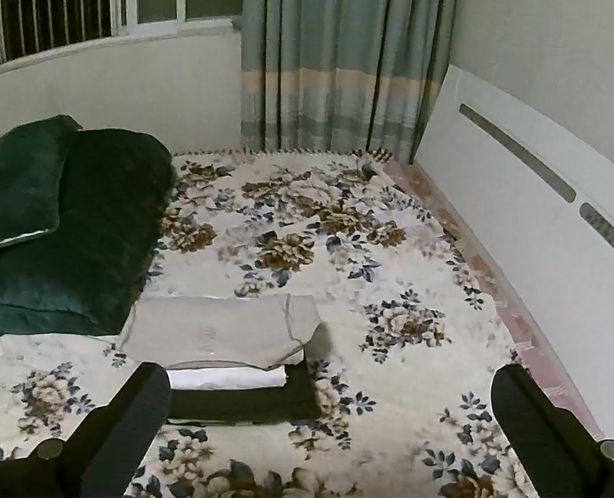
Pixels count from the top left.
**Question:** Which one's nearer, the surface at (429,123) or the surface at (170,188)?
A: the surface at (170,188)
B: the surface at (429,123)
**Answer:** A

**Question:** Can you estimate how far the surface at (429,123) is from the surface at (368,32)?
A: 466mm
B: 1938mm
C: 951mm
D: 3951mm
**Answer:** A

**Question:** Say the depth of the surface at (247,276).
A: 1369mm
B: 950mm
C: 1973mm
**Answer:** B

**Question:** What's the camera depth reading for the surface at (368,32)?
A: 2771mm
B: 1346mm
**Answer:** B

